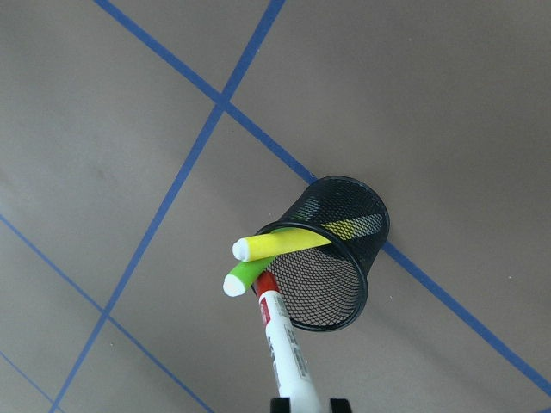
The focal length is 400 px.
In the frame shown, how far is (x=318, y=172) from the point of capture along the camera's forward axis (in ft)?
1.122

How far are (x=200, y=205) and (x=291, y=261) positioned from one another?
144mm

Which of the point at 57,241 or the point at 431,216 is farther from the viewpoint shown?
the point at 57,241

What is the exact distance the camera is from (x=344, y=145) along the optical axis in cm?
32.2

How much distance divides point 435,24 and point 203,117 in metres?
0.207

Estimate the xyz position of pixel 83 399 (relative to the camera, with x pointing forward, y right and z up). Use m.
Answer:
(0.755, -0.368, -0.372)

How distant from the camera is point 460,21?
0.254 meters

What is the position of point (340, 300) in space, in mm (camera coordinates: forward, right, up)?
(291, 47, -70)

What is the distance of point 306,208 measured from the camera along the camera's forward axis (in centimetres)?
28.2

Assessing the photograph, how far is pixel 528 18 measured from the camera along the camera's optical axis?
23.9cm

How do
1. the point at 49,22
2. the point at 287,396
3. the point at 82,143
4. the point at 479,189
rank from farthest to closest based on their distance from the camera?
the point at 82,143
the point at 49,22
the point at 479,189
the point at 287,396

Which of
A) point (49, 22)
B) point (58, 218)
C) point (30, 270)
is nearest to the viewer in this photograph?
point (49, 22)

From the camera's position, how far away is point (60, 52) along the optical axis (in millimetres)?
412

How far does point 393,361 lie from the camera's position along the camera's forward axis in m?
0.393

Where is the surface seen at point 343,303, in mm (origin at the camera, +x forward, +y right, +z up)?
(286, 49, -71)

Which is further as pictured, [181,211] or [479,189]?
[181,211]

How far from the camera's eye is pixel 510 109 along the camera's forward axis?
10.32 inches

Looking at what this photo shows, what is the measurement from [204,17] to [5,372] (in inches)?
36.63

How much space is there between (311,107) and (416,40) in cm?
9.0

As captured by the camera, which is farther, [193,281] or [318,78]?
[193,281]

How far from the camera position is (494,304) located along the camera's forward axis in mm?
323

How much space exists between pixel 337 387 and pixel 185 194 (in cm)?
27.2

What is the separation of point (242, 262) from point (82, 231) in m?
0.359
